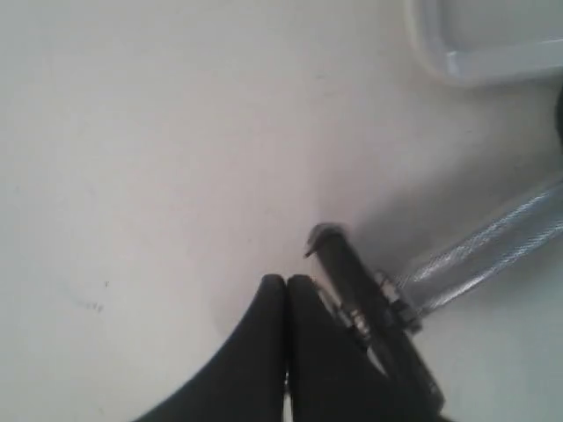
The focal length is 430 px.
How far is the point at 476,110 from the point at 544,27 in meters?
0.055

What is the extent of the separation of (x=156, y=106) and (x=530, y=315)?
0.258m

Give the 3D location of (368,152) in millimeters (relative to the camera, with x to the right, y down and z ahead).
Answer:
(51, -22, 249)

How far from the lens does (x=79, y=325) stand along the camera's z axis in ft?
0.826

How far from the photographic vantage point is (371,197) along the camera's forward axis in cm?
25.4

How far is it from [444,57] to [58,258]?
0.241m

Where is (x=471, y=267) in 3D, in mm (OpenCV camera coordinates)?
(92, 37, 209)

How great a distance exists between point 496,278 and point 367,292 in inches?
4.92

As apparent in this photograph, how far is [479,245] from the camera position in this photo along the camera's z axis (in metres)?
0.210

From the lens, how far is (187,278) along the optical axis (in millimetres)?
253

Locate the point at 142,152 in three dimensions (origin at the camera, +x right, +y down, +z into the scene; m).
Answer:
(-0.075, -0.021, 0.238)

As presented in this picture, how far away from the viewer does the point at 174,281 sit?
25.2 cm

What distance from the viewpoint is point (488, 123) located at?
24.9 cm

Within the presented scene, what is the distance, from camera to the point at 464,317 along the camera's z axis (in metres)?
0.271

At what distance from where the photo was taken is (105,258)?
24.7 centimetres

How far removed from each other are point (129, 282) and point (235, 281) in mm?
60

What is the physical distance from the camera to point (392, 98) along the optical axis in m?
0.244

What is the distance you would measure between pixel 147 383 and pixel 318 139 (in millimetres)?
177
